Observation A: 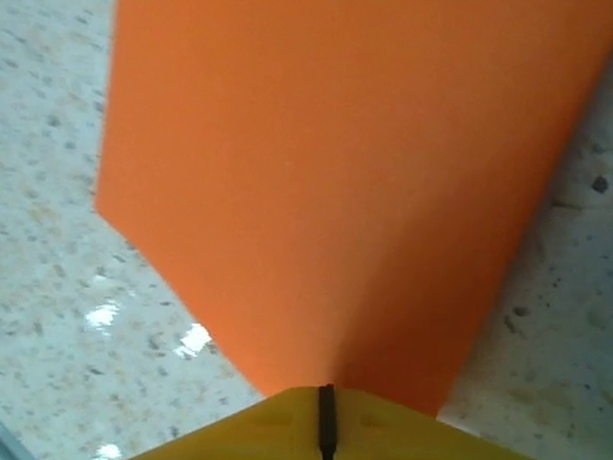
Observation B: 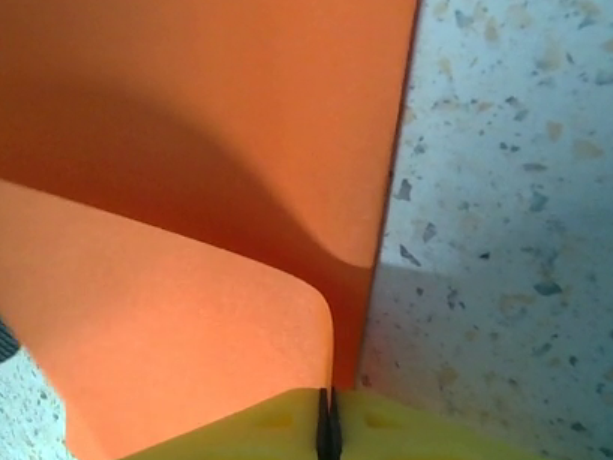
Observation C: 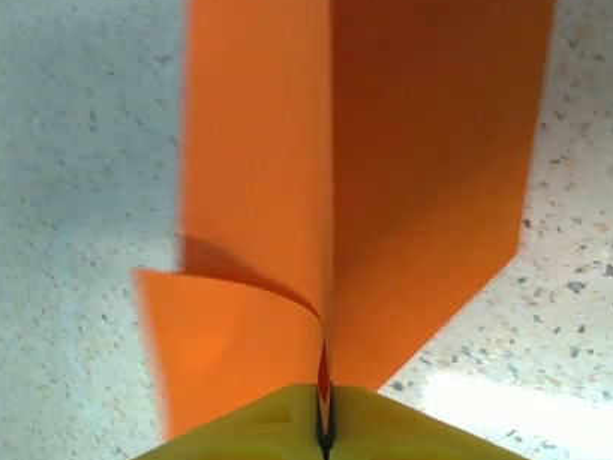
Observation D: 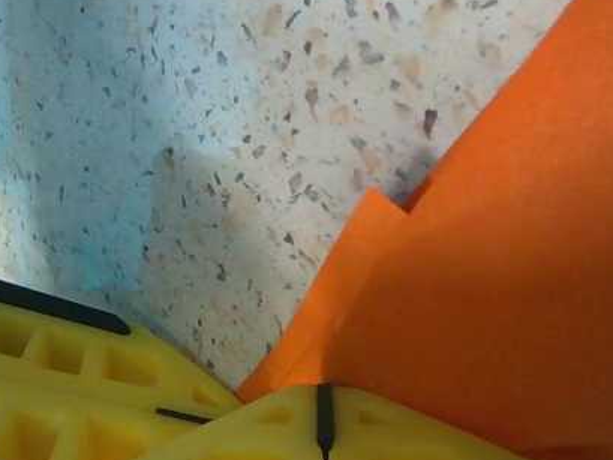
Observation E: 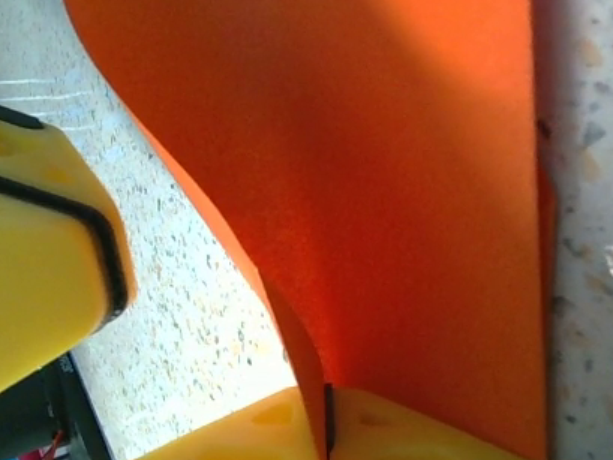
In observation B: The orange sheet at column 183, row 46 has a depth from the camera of 10.4 cm.
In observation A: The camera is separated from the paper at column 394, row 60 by 6.8 cm.
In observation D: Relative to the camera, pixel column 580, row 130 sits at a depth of 6.1 cm.
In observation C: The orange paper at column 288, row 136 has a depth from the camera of 11.4 cm.
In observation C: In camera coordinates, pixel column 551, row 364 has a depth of 16.6 cm.
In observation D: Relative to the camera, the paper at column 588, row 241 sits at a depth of 6.2 cm.
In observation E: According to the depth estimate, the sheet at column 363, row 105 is 7.6 cm from the camera.
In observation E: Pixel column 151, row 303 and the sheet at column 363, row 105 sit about 14.7 cm from each other.
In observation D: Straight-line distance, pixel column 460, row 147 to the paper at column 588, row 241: 1.8 cm.
